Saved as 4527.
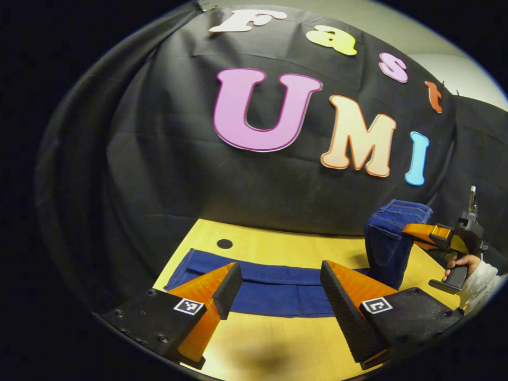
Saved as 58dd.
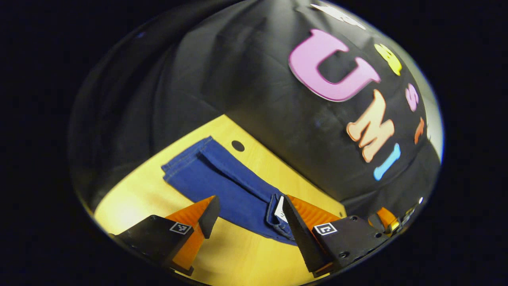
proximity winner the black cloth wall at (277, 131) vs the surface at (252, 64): surface at (252, 64)
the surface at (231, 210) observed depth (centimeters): 24.1
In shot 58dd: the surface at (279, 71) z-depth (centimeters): 36.6
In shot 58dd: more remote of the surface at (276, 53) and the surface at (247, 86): surface at (247, 86)
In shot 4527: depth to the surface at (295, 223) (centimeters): 63.1
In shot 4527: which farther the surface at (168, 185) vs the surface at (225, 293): surface at (168, 185)
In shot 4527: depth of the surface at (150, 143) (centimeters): 50.6
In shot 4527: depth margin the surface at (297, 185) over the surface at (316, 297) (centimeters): 22.5
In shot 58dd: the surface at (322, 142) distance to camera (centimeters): 47.7
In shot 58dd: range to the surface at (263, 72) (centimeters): 38.2
